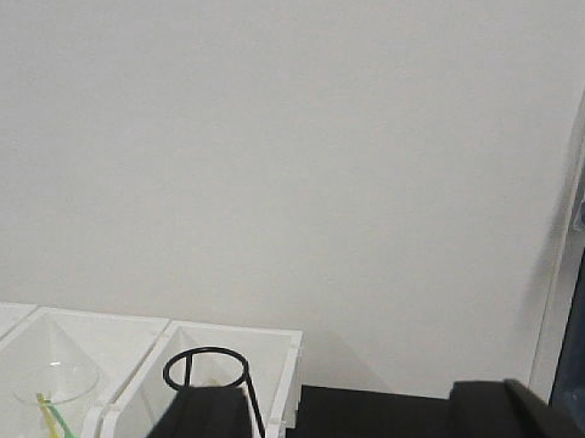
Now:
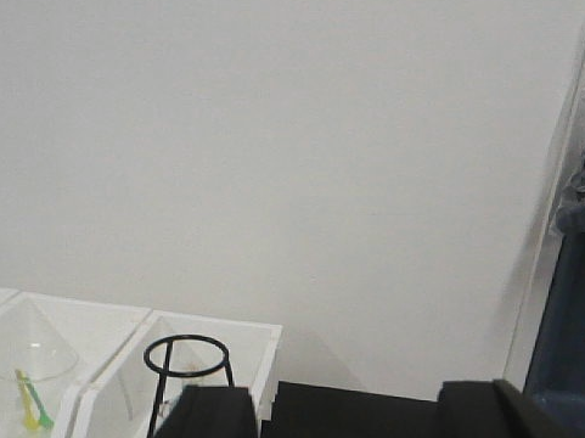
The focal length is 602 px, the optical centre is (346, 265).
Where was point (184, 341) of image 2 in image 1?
[203, 354]
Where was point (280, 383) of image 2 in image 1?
[303, 388]
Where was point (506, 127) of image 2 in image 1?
[524, 118]
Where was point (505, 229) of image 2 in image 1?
[527, 224]
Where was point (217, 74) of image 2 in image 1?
[223, 80]
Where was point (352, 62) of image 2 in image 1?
[361, 60]
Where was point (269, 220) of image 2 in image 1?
[284, 226]
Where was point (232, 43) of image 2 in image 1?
[238, 47]
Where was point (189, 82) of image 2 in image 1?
[195, 89]
